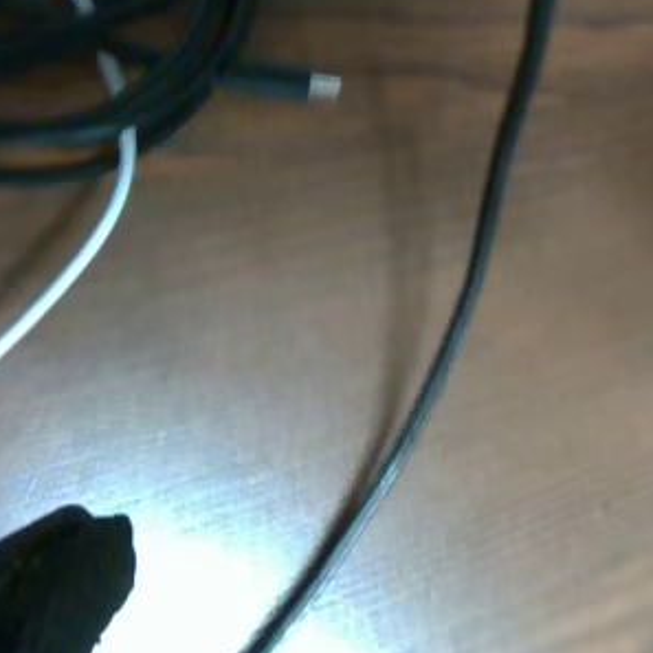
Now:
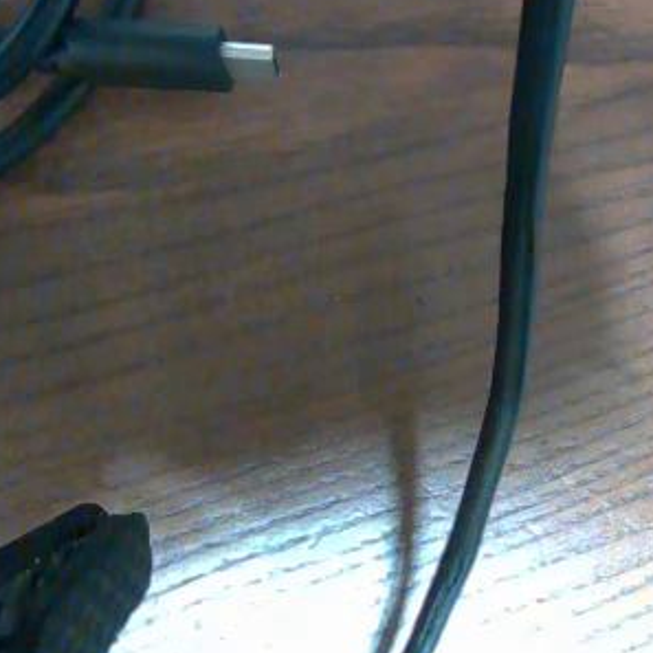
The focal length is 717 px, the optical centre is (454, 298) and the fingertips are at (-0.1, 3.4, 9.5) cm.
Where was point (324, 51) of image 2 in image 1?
[355, 76]
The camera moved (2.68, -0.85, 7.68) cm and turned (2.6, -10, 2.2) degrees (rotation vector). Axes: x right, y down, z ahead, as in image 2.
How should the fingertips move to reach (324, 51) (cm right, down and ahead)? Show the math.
Match in image 1: (355, 76)
Lens distortion: small
With the camera's turn undone = (355, 76) rotated by (-2.6, 10, -2.2) degrees = (474, 115)
Disparity in x = 474 - 324 = 150 px
Pixels from centre = 474 - 454 = 20 px
Depth = (focal length * move right - pixels from centre * move ahead) / disparity = (717 * 2.68 - 20 * 7.68) / 150 = (1921.56 - 153.6) / 150 = 1767.96 / 150 = 11.8 cm
Right of the camera = (x - centre x) * depth / focal length = (324 - 454) * 11.8 / 717 = -2.1 cm
Down from the camera = (y - centre y) * depth / focal length = (51 - 298) * 11.8 / 717 = -4.1 cm
From the fingertips = (right, down, depth) - fingertips = (-2.1, -4.1, 11.8) - (-0.1, 3.4, 9.5) = (-2.0, -7.5, 2.3) cm
Between the fingers? no
